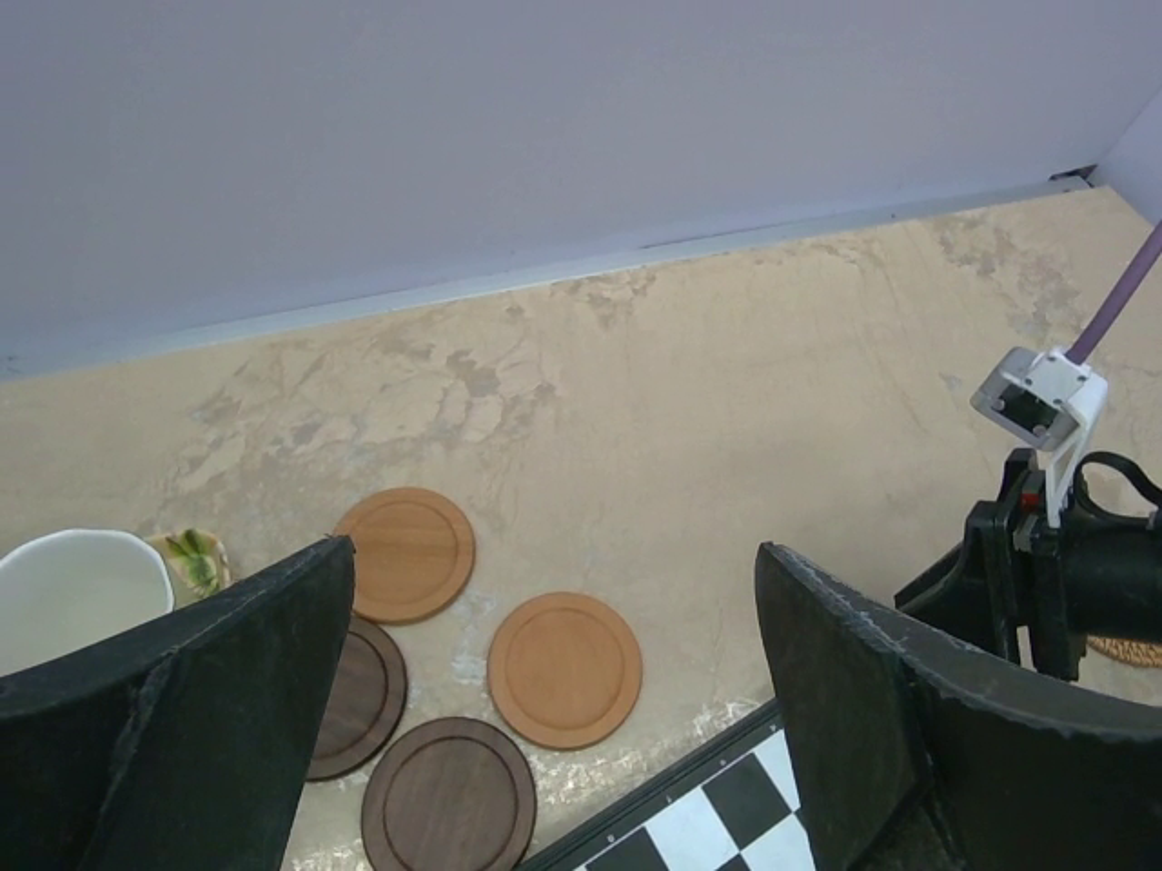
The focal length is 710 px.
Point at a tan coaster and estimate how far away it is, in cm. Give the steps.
Location: (563, 657)
Opposite edges: (565, 594), (565, 748)
Size in the image = 748 - 594 = 154 px
Real size: about 8.8 cm
Distance from the camera = focal length * real size / size in the image = 710 * 8.8 / 154 = 40.6 cm
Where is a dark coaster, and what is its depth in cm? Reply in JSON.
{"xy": [369, 690], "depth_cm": 39.3}
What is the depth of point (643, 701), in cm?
41.1
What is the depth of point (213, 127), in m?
0.428
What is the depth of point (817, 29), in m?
0.513
